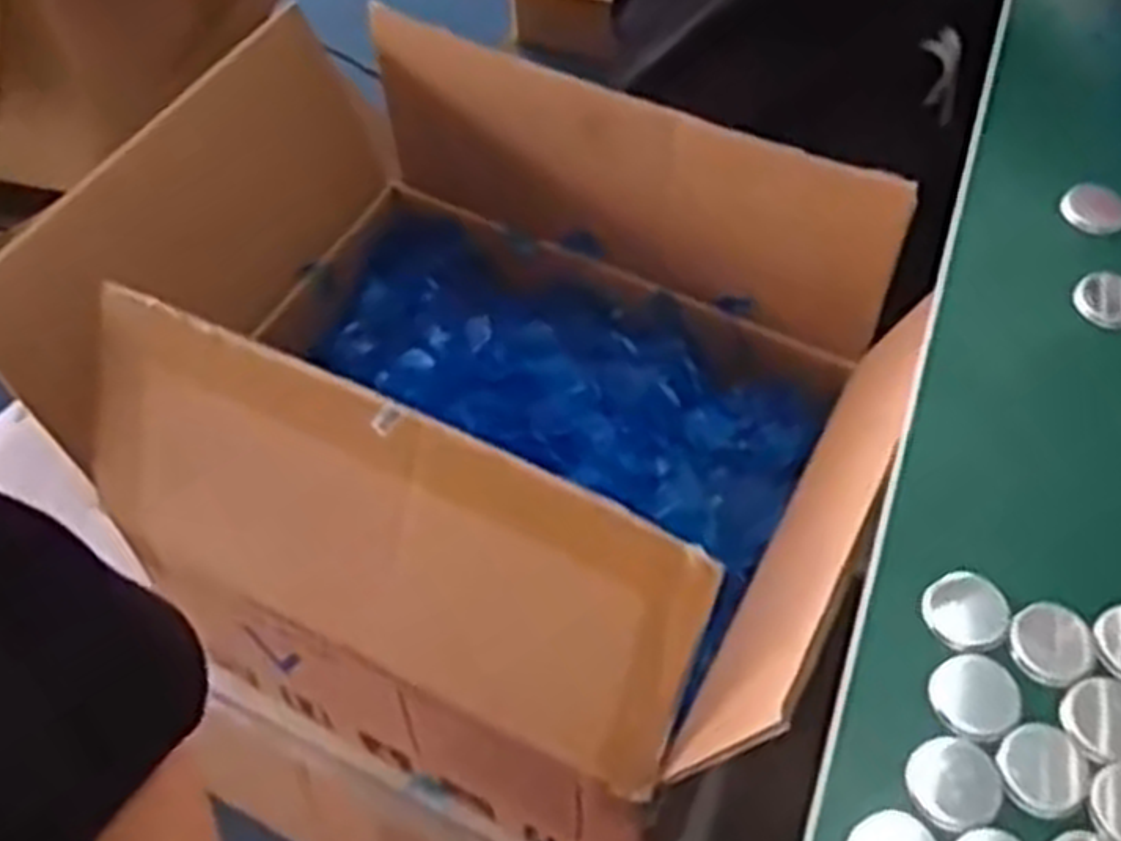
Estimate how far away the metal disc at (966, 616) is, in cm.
45.0
